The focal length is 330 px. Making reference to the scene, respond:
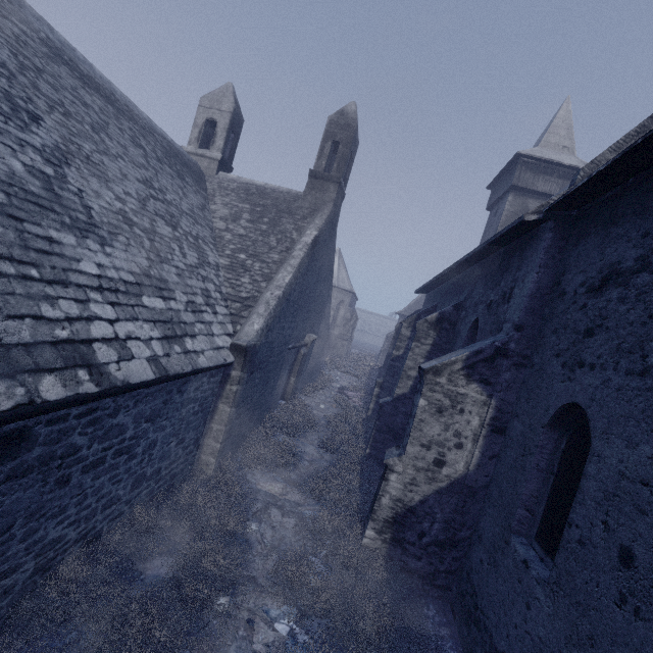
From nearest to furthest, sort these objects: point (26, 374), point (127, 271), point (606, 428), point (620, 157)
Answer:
point (26, 374), point (606, 428), point (620, 157), point (127, 271)

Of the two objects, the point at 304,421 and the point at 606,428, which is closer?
the point at 606,428

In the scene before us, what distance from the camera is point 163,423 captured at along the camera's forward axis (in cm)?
554

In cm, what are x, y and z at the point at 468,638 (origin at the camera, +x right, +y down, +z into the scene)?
(218, 478, 501)

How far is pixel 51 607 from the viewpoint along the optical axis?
3715mm

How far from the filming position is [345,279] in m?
37.1

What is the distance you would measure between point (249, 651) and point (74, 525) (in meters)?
2.74

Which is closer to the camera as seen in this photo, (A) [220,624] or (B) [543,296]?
(A) [220,624]

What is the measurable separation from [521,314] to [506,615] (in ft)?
14.5

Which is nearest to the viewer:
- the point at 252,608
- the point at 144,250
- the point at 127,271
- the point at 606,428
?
the point at 606,428

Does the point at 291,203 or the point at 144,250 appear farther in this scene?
the point at 291,203

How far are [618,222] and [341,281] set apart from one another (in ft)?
106

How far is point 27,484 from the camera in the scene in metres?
3.33

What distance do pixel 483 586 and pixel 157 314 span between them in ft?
22.1

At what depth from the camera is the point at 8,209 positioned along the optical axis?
151 inches

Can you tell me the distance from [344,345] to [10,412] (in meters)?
34.2

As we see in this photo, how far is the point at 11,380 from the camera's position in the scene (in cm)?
289

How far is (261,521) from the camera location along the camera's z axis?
6.49m

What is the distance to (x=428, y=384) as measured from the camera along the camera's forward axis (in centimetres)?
607

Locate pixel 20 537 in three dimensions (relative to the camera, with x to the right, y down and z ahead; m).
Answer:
(-3.23, 2.23, 3.45)

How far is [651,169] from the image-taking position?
4.12 meters

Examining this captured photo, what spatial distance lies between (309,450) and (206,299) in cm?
596

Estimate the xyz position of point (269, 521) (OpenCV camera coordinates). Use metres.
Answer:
(-1.14, 3.94, 6.59)
